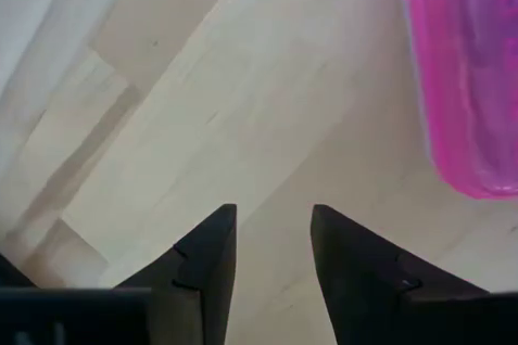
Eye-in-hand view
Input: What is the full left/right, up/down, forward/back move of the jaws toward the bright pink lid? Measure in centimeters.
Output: 11.3 centimetres right, then 6.6 centimetres up, then 8.6 centimetres forward
